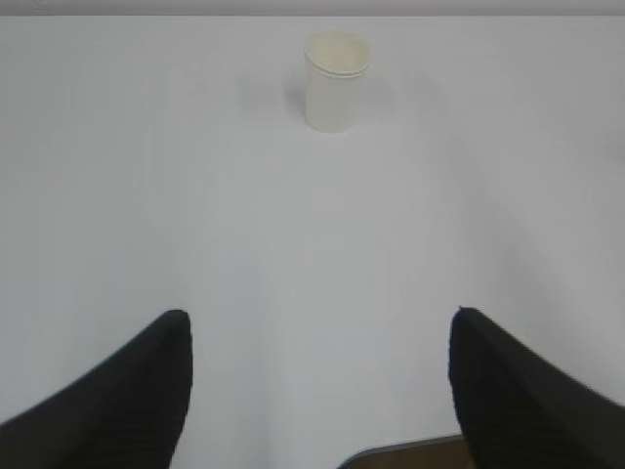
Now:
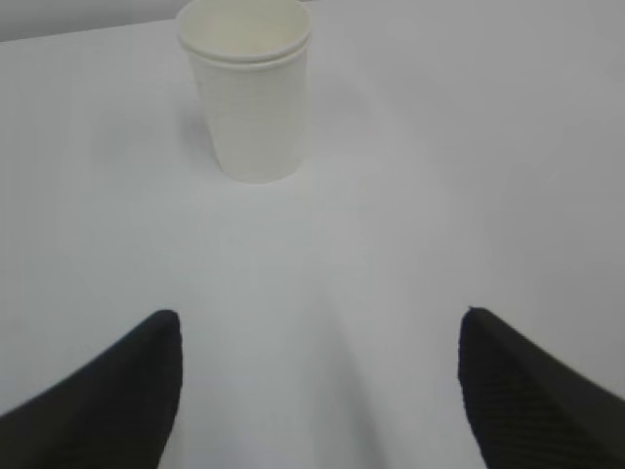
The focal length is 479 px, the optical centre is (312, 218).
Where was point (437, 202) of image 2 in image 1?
[417, 159]
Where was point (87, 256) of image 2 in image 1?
[239, 153]
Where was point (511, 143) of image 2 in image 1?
[468, 135]
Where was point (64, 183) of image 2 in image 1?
[224, 113]
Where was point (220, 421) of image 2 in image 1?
[299, 230]
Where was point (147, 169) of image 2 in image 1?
[267, 114]
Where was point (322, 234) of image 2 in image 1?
[354, 165]
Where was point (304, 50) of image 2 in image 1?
[364, 71]
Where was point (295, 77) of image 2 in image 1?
[356, 83]
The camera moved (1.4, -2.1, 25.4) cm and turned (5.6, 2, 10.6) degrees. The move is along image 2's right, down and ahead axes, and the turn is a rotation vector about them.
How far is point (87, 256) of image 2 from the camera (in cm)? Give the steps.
Same point in image 1: (239, 153)
Lens distortion: small
With the camera's turn undone = (239, 153) rotated by (-5.6, -2, -10.6) degrees = (216, 216)
Shift in x = 216 - 87 = 129 px
Pixels from centre = 216 - 312 = -96 px
Depth = (focal length * move right - pixels from centre * move ahead) / shift = (479 * 1.4 - (-96) * 25.4) / 129 = (670.6 - (-2438.4)) / 129 = 3109 / 129 = 24.1 cm
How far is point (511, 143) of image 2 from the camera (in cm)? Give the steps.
Same point in image 1: (468, 135)
Lens distortion: small
With the camera's turn undone = (468, 135) rotated by (-5.6, -2, -10.6) degrees = (435, 158)
Shift in x = 435 - 511 = -76 px
Pixels from centre = 435 - 312 = 123 px
Depth = (focal length * move right - pixels from centre * move ahead) / shift = (479 * 1.4 - 123 * 25.4) / (-76) = (670.6 - 3124.2) / (-76) = -2453.6 / (-76) = 32.3 cm
